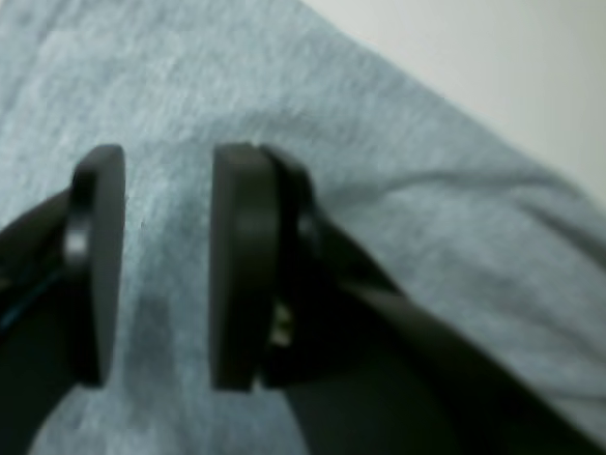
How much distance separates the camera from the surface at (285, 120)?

24.5 cm or so.

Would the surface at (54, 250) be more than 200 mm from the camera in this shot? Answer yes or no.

no

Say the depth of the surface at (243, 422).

Maybe 22.6 cm.

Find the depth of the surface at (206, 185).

It's roughly 22.4 cm from the lens.

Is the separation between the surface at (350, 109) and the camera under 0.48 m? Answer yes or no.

yes

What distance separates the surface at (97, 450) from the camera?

I'd say 19.6 cm.

